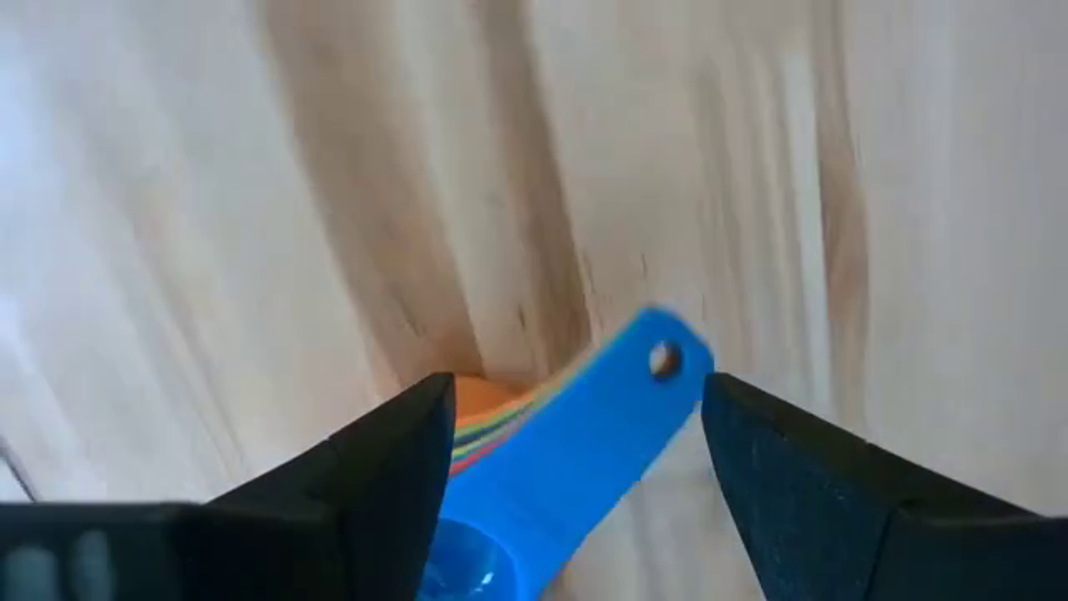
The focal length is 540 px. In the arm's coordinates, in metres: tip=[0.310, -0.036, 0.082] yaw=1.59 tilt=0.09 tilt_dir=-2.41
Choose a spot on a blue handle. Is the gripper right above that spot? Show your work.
Blue handle: pixel (643, 376)
Spot straight below the gripper: (580, 285)
Offset right in the picture: about 0.016 m
Offset up in the picture: about -0.008 m
Picture right, in the arm's axes = (cos(yaw), sin(yaw)) = (cos(1.59), sin(1.59)) = (-0.019, 1.000)
Picture up, in the arm's axes = (-sin(yaw), cos(yaw)) = (-1.000, -0.019)
Move = offset right * picture right + offset up * picture up = 0.016 * (-0.019, 1.000) + (-0.008) * (-1.000, -0.019) = (0.008, 0.016) m
Target = tip + move = (0.310, -0.036) + (0.008, 0.016) = (0.318, -0.020) m
Length of the move = sqrt(0.008^2 + 0.016^2) = 0.018 m
Lined up (within 0.02 m)? 0.018 < 0.02, so yes
